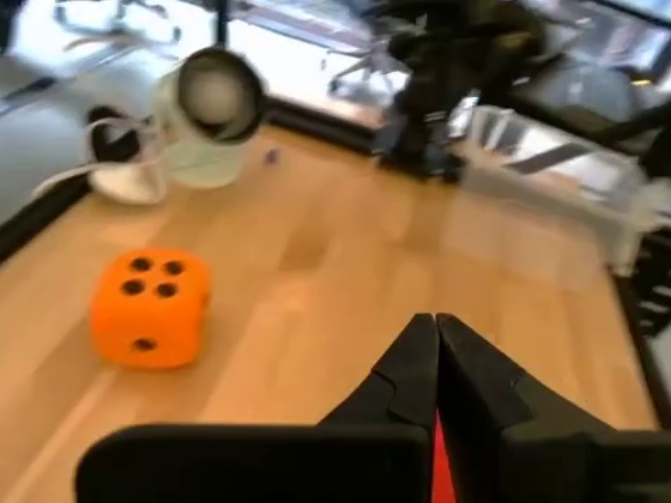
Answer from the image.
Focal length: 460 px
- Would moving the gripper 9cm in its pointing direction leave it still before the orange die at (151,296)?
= Yes.
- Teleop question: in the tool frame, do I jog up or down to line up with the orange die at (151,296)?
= down
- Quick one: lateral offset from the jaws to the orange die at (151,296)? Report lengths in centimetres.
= left 19.1
